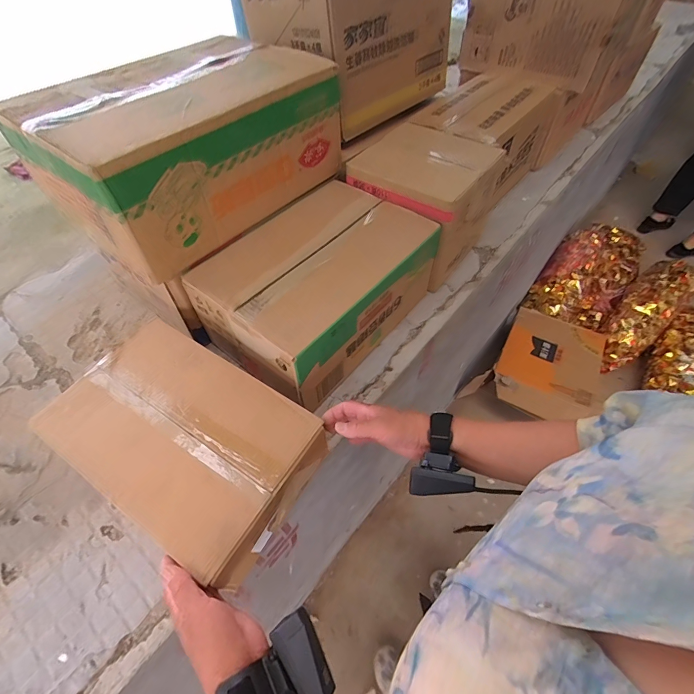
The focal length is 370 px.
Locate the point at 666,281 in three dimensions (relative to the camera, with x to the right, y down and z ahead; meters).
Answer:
(1.271, -0.260, 1.491)

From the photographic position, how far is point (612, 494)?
0.767 feet

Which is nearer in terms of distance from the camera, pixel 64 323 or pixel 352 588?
pixel 64 323

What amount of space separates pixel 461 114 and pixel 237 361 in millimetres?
705

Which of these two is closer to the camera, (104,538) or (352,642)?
(104,538)

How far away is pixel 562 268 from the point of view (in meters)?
1.579

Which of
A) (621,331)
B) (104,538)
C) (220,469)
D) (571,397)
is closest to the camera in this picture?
(220,469)

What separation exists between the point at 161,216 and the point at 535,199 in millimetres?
908

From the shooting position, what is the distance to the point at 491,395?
1.487 metres

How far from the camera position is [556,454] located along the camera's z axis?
383 millimetres

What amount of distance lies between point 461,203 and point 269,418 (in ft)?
1.567

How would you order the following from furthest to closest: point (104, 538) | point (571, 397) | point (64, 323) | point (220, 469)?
point (571, 397)
point (64, 323)
point (104, 538)
point (220, 469)

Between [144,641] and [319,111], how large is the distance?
0.792 metres

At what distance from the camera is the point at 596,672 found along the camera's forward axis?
17.1 cm

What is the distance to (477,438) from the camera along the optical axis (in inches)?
16.53

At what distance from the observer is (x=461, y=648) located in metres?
0.219

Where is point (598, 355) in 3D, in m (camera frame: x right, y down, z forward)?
(0.939, 0.032, 1.401)

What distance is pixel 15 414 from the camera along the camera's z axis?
626 millimetres

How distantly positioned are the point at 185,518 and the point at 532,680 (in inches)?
14.59

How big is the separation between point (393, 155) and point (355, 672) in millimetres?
1269

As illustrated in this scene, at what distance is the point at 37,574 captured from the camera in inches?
19.15

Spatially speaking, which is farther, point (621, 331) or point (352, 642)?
point (621, 331)

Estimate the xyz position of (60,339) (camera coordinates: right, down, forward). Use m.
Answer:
(-0.553, -0.015, 0.722)
